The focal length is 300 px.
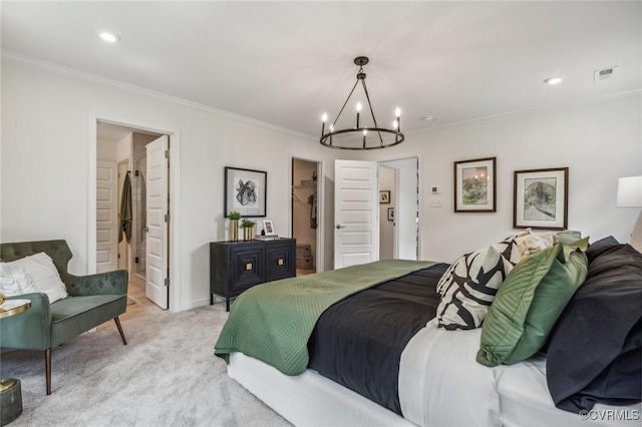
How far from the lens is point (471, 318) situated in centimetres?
124

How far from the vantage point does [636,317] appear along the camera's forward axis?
2.67ft

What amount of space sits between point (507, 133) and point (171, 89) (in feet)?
13.3

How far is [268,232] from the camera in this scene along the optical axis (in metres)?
4.07

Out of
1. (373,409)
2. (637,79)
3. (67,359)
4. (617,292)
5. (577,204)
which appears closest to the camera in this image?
(617,292)

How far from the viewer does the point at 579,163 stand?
3.38 metres

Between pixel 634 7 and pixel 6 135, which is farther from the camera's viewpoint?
pixel 6 135

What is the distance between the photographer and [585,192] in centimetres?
335

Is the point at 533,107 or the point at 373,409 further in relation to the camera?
the point at 533,107

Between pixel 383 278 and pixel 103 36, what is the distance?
2.67 meters

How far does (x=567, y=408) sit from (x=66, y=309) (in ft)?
9.30

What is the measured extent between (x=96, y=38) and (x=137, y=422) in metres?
2.58

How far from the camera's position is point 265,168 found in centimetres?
431

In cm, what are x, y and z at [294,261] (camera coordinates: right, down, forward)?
(-36, 64, 404)

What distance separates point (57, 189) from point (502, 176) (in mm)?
4860

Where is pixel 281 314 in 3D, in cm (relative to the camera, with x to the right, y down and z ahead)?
(-21, 53, 158)

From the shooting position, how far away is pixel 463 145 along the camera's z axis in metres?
4.22

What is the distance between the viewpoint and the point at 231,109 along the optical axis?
371 cm

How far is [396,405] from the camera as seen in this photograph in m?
1.19

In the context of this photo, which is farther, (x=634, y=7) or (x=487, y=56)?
(x=487, y=56)

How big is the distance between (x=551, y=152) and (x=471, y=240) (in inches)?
55.0

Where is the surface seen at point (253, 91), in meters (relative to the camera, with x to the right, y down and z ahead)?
(-0.71, -1.28, 3.15)

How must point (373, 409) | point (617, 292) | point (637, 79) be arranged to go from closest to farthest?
point (617, 292), point (373, 409), point (637, 79)
